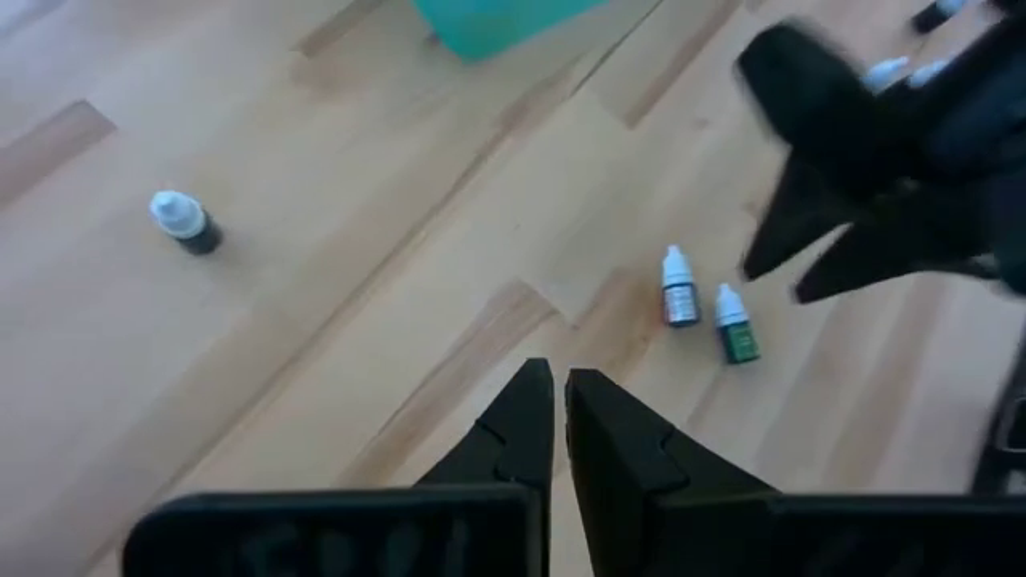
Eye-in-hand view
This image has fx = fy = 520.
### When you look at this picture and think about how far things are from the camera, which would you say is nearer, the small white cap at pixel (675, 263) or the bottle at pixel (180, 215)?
The bottle.

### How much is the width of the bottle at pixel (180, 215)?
1.8 cm.

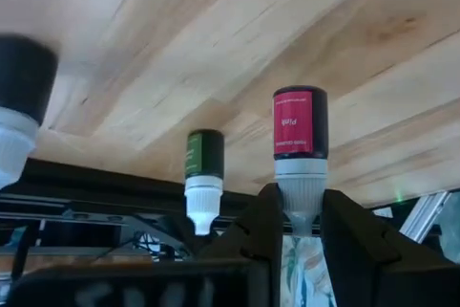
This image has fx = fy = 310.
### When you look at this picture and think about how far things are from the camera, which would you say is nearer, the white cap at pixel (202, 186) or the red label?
The red label.

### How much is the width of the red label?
1.2 cm.

